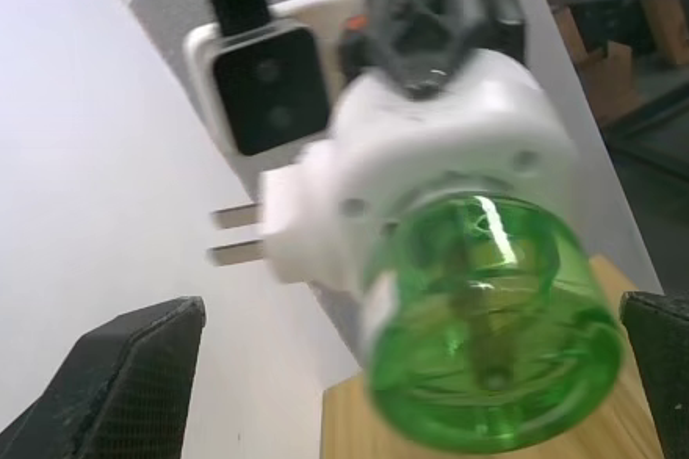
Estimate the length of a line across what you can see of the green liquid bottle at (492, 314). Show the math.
Physical size ≈ 4.9 cm
Opposite edges: (492, 195), (492, 451)
Size in the image = 451 - 195 = 256 px
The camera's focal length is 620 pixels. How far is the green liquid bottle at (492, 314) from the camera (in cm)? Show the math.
Distance = focal length · physical size / size in the image = 620 · 4.9 / 256 = 11.9 cm
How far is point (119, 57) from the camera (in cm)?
53.8
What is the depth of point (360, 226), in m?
0.13
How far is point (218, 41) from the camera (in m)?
0.22
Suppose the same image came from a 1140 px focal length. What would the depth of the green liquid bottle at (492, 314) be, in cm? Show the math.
Distance = focal length · physical size / size in the image = 1140 · 4.9 / 256 = 21.8 cm
